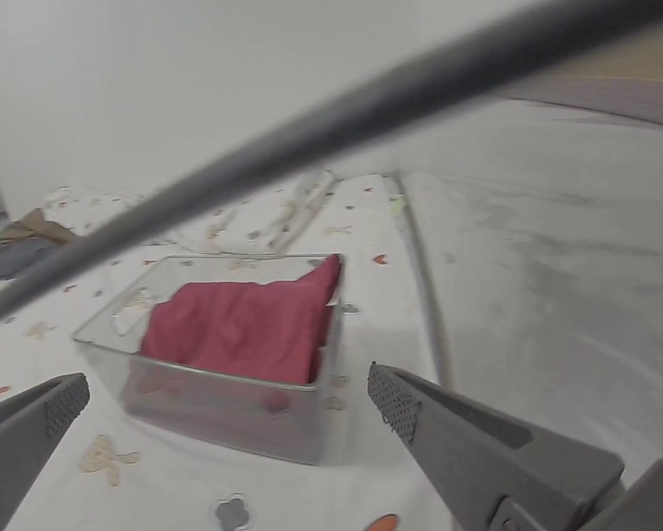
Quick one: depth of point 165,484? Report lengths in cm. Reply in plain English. The scene depth at point 165,484 is 29.0 cm.
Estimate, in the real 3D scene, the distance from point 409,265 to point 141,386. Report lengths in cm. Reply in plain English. The Euclidean distance from point 409,265 to point 141,386 measures 55.2 cm.
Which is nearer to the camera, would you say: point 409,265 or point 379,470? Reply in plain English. Out of point 409,265 and point 379,470, closest to the camera is point 379,470.
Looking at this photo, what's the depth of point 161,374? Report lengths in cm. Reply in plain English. Point 161,374 sits 28.0 cm from the camera.
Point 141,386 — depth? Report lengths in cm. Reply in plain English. The distance from the camera to point 141,386 comes out to 30.6 cm.
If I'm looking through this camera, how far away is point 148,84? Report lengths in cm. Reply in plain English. Point 148,84 sits 118.6 cm from the camera.
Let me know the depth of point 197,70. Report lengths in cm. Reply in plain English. The depth of point 197,70 is 115.8 cm.
